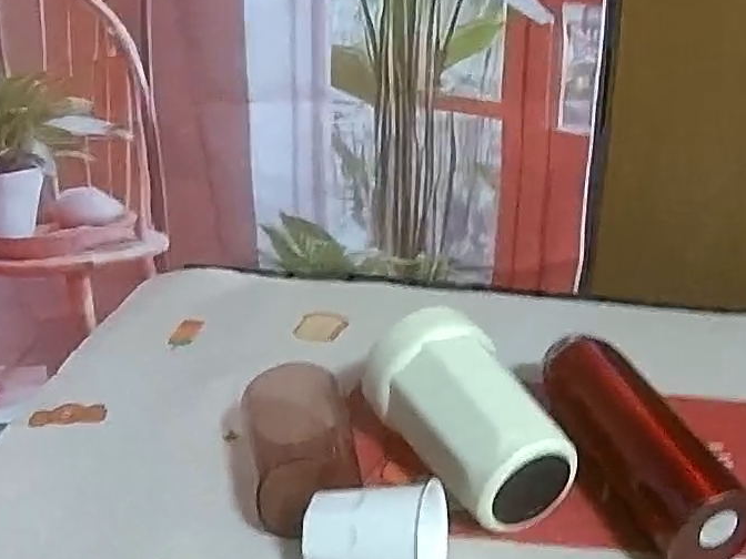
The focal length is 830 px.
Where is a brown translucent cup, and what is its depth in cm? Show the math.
Position in the image: (296, 414)
Endpoints: (251, 457), (354, 440)
Size in the image = sqrt((354 - 251)**2 + (457 - 440)**2) = 104 px
Actual size ~ 6.1 cm
Depth = focal length * actual size / size in the image = 830 * 6.1 / 104 = 48.7 cm
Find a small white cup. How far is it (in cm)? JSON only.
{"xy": [371, 539], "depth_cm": 41.5}
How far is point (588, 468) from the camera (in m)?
0.541
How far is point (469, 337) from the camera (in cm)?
52.3
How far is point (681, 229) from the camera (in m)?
0.859
